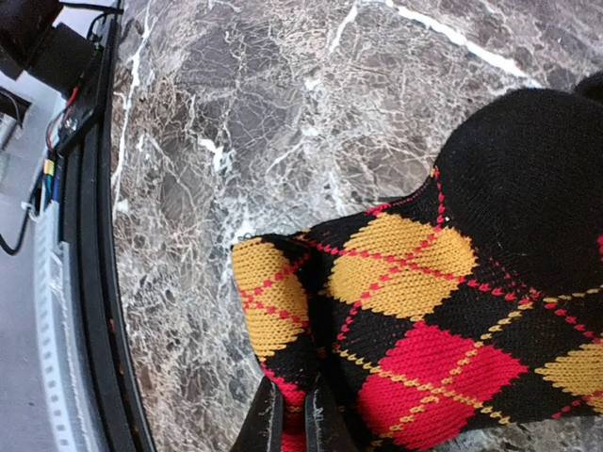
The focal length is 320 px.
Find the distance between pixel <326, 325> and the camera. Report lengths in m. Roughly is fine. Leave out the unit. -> 0.09
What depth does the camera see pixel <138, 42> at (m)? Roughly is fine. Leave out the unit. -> 0.24
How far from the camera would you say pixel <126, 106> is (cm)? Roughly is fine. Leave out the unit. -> 21
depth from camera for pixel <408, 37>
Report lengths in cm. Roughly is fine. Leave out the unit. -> 12
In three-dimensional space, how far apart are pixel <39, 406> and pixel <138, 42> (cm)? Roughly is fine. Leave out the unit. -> 32
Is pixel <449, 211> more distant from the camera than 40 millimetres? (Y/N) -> Y
